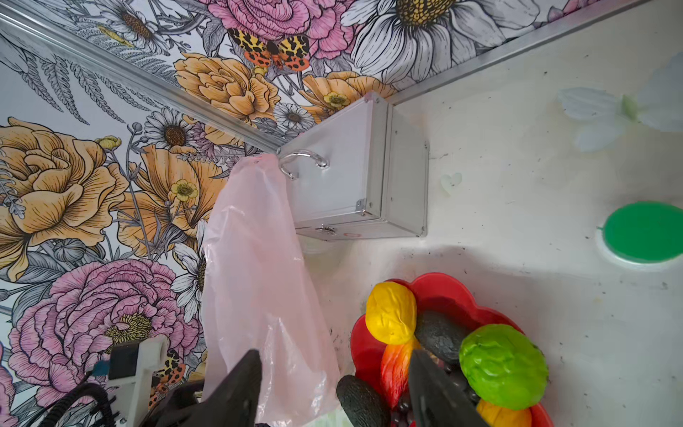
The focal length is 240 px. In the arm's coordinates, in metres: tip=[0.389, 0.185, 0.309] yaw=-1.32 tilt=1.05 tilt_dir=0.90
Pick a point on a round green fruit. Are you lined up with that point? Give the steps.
Round green fruit: at (503, 367)
Where the gripper would land if lowered straight down: (495, 327)
Offset right in the image ≈ 0.006 m
Offset up in the image ≈ -0.028 m
Image right, in the arm's axes = (cos(yaw), sin(yaw)) = (cos(-1.32), sin(-1.32)) = (0.248, -0.969)
Image up, in the arm's axes = (-sin(yaw), cos(yaw)) = (0.969, 0.248)
Move = offset right · image right + offset up · image up = 0.006 · (0.248, -0.969) + (-0.028) · (0.969, 0.248) = (-0.026, -0.013) m
Target = tip + move = (0.389, 0.185) + (-0.026, -0.013) = (0.363, 0.172) m
Length of the move = √((-0.026)² + (-0.013)²) = 0.029 m
Lined up (within 0.02 m)? 0.029 ≥ 0.02, so no
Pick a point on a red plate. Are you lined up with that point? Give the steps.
Red plate: at (442, 295)
Where the gripper would land if lowered straight down: (495, 327)
Offset right in the image ≈ -0.074 m
Offset up in the image ≈ 0.030 m
Image right, in the arm's axes = (cos(yaw), sin(yaw)) = (cos(-1.32), sin(-1.32)) = (0.248, -0.969)
Image up, in the arm's axes = (-sin(yaw), cos(yaw)) = (0.969, 0.248)
Move = offset right · image right + offset up · image up = -0.074 · (0.248, -0.969) + 0.030 · (0.969, 0.248) = (0.011, 0.079) m
Target = tip + move = (0.389, 0.185) + (0.011, 0.079) = (0.400, 0.264) m
Length of the move = √(0.011² + 0.079²) = 0.080 m
Lined up (within 0.02 m)? 0.080 ≥ 0.02, so no
